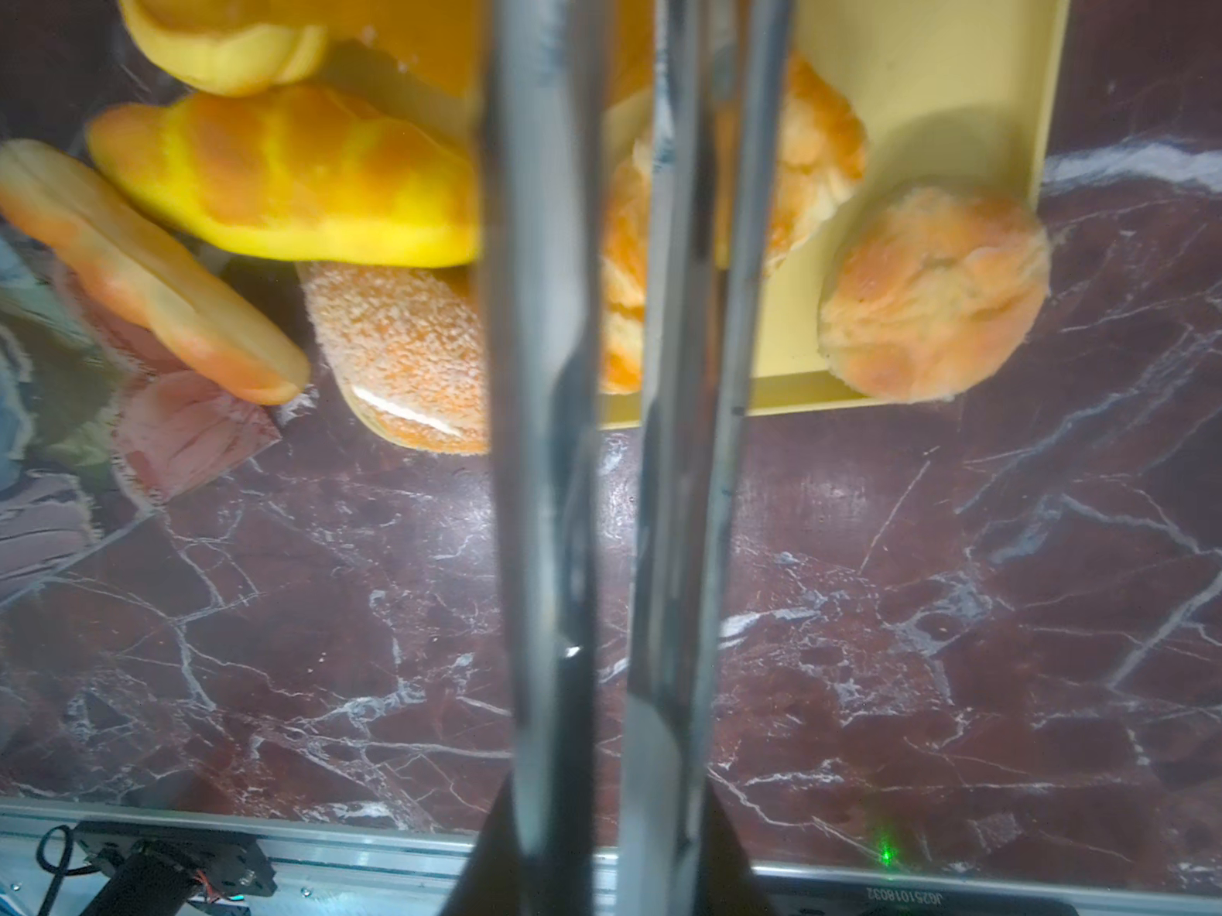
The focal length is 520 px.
Quick check: is the bun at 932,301 more than 0.1 m wide?
No

Relative to the photo, should the yellow tray at 942,69 be pushed down or up so it arrives at the bun?
Down

